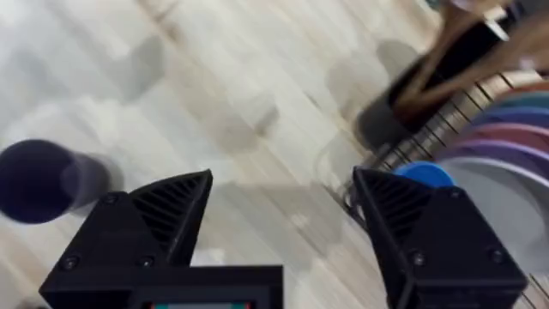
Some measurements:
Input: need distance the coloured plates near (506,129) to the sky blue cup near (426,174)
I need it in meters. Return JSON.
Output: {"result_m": 0.101}
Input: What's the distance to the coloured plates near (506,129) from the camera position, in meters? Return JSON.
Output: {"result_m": 0.337}
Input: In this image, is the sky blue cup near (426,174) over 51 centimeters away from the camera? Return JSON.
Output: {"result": false}
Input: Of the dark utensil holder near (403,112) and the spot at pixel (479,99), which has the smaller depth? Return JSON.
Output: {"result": "dark utensil holder near (403,112)"}
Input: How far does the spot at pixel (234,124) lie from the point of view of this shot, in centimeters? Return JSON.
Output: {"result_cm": 41.7}
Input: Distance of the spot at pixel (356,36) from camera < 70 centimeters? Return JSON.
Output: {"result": true}
